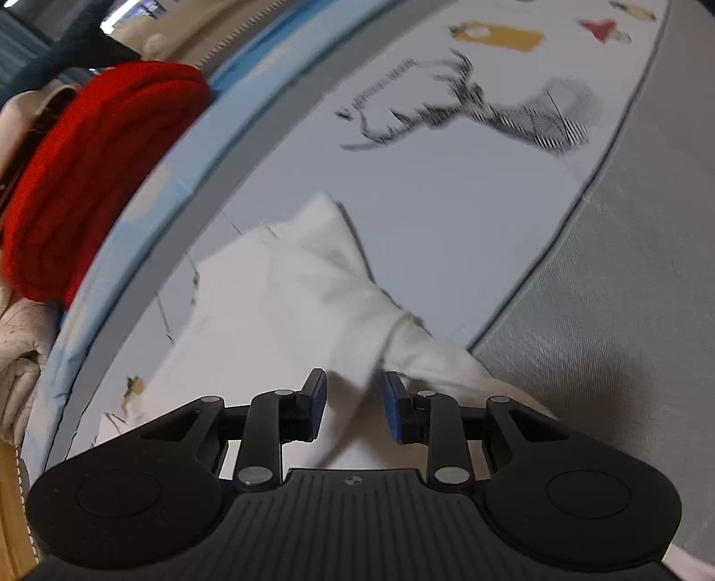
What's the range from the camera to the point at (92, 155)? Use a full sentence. The distance between the lens and the point at (92, 155) is 426 mm.
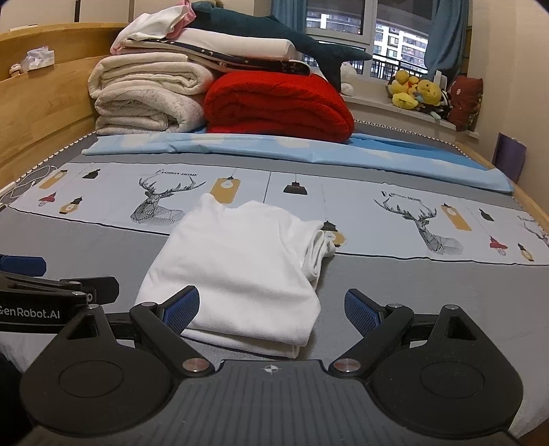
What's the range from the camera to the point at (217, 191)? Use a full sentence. The distance between the lens and the point at (217, 191) is 606 mm.
